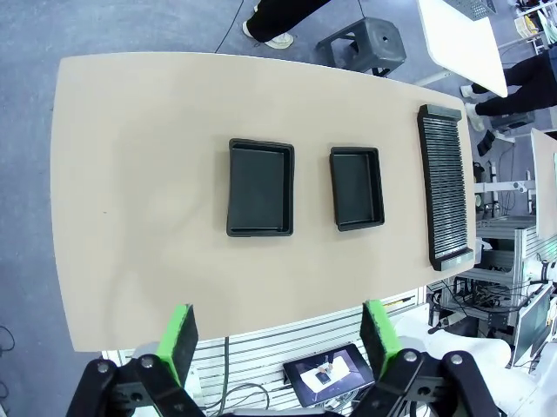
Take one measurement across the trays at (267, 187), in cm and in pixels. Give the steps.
Actual span ≈ 13.1 cm
Opposite edges: (229, 187), (292, 188)
Span in the image = √((292 − 229)² + (188 − 187)²) = 63 px
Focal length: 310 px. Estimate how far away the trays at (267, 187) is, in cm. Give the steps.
Depth = focal length × actual span ÷ span in the image = 310 × 13.1 ÷ 63 = 64.5 cm
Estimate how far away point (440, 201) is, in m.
0.837
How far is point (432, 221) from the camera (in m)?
0.825
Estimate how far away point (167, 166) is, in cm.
57.1
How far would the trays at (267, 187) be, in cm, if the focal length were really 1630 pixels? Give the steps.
Depth = focal length × actual span ÷ span in the image = 1630 × 13.1 ÷ 63 = 338.9 cm
